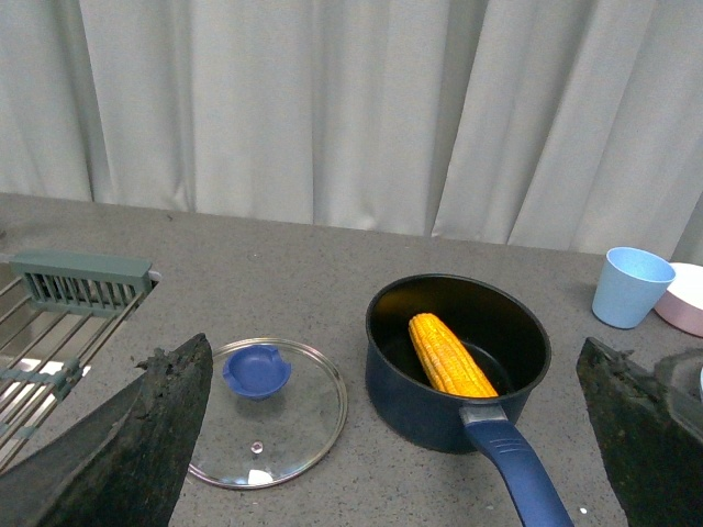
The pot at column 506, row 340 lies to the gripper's right.
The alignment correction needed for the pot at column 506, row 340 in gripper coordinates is 6.0 inches right and 8.8 inches down.
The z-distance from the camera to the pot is 17.9 inches.
